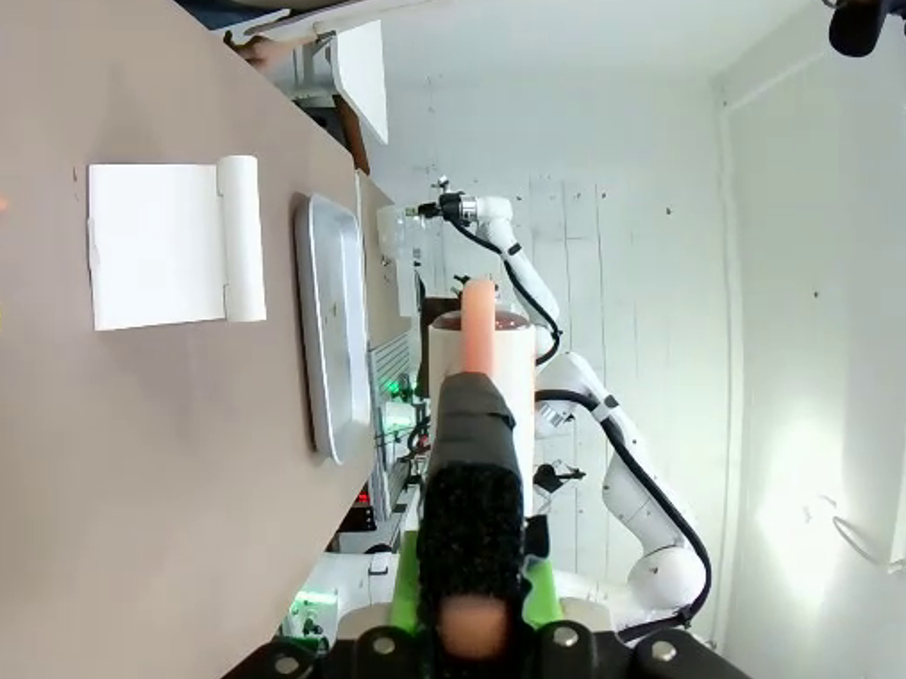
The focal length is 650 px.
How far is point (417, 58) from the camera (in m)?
3.648
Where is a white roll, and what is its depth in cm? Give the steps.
Position in the image: (238, 193)
Edge pixels: (235, 155), (246, 319)
Apparent size = √((246 − 235)² + (319 − 155)²) = 164 px
Physical size ≈ 10.6 cm
Distance from the camera = focal length × physical size / apparent size = 650 × 10.6 / 164 = 42.0 cm
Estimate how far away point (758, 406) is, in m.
3.401
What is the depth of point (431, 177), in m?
3.955
